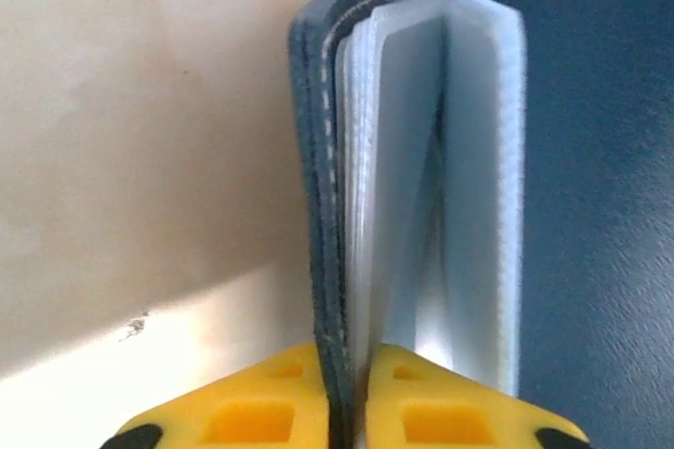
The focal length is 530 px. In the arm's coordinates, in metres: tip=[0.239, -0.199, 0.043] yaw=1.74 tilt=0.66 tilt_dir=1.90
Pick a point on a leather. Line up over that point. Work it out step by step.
Leather: at (650, 265)
Going straight down, the gripper lands at: (262, 294)
Gap right in the image ≈ 0.050 m
Gap up in the image ≈ 0.017 m
Image right, in the arm's axes = (cos(yaw), sin(yaw)) = (cos(1.74), sin(1.74)) = (-0.168, 0.986)
Image up, in the arm's axes = (-sin(yaw), cos(yaw)) = (-0.986, -0.168)
Move = gap right × image right + gap up × image up = 0.050 × (-0.168, 0.986) + 0.017 × (-0.986, -0.168) = (-0.025, 0.046) m
New position = tip + move = (0.239, -0.199) + (-0.025, 0.046) = (0.214, -0.153) m
Length of the move = √((-0.025)² + 0.046²) = 0.052 m
Lined up already (within 0.02 m)? 0.052 ≥ 0.02, so no
